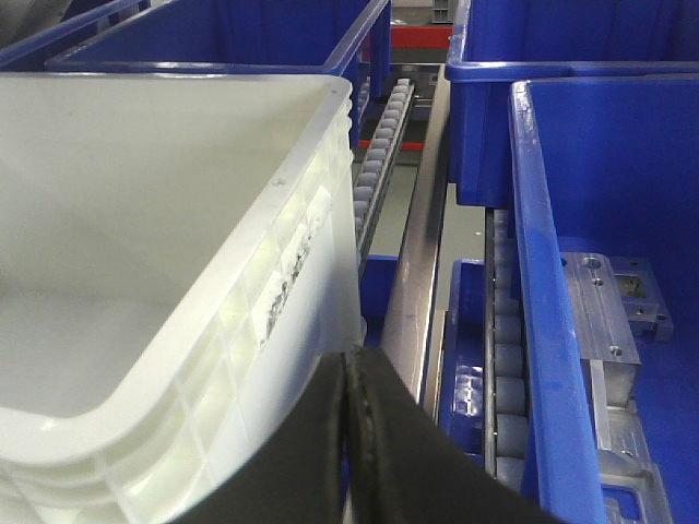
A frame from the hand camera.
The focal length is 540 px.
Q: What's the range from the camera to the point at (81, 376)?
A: approx. 17.7 inches
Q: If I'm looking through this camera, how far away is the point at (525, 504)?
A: approx. 2.5 inches
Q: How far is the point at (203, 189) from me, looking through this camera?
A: approx. 17.0 inches
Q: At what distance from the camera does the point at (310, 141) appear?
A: approx. 11.5 inches
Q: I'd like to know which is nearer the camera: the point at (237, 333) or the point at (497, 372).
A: the point at (237, 333)
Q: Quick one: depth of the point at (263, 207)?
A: approx. 9.4 inches
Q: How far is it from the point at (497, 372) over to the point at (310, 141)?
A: approx. 10.3 inches
